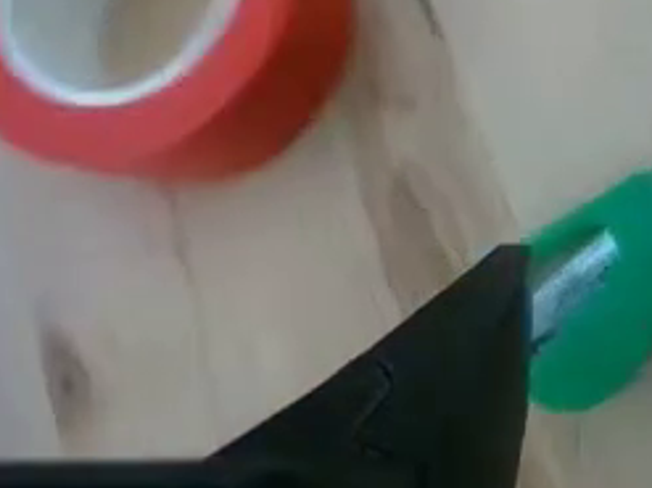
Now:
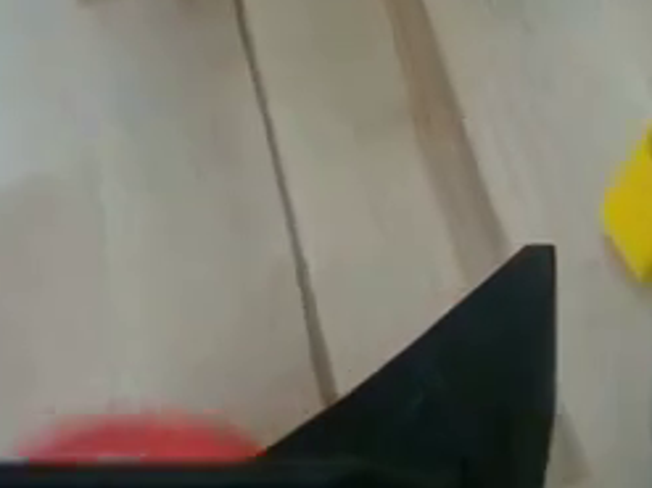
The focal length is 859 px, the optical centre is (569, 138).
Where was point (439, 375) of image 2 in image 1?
on the gripper
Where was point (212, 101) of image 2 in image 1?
out of view
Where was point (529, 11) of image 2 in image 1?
out of view
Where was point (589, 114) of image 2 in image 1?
out of view
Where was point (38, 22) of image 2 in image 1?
out of view
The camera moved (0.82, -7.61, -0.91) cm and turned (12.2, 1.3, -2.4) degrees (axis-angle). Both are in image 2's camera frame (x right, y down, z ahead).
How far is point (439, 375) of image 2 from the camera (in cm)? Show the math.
Match in image 1: it moves with the camera, so can't triangulate
Depth by eye ~ 7.2 cm
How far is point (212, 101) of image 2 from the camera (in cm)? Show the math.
Match in image 1: out of view, so can't triangulate
Depth by eye ~ 20.8 cm
